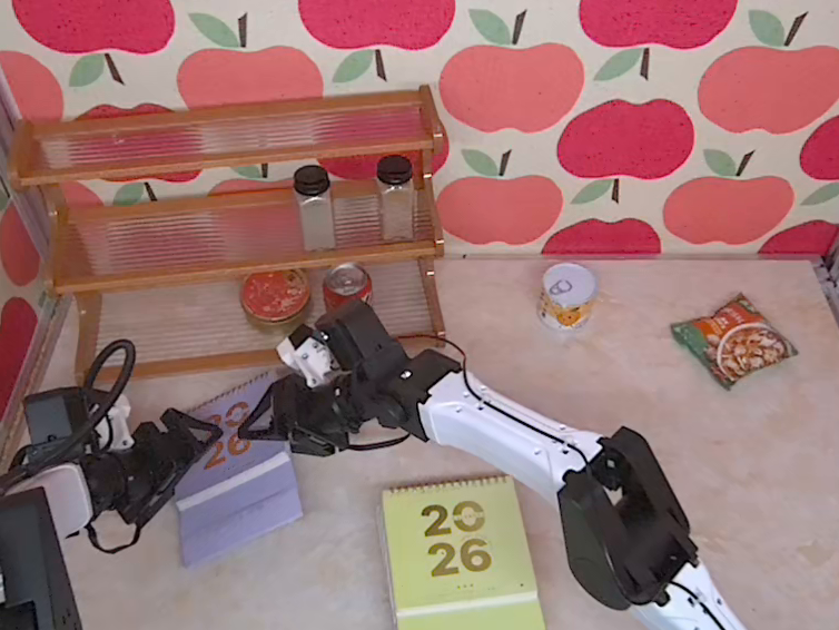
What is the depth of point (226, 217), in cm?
116.5
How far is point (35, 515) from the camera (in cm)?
50.6
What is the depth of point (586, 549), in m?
0.648
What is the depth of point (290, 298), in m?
1.122
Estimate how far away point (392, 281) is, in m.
1.191
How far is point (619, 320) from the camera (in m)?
1.156
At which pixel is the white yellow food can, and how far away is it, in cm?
(568, 288), 111.3 cm
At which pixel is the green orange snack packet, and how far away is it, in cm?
(731, 343), 109.3 cm
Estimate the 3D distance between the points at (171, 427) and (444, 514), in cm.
31.0
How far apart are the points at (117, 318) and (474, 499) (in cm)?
58.8
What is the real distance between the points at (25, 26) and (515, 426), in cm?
76.2
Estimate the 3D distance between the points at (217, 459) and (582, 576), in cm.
46.8
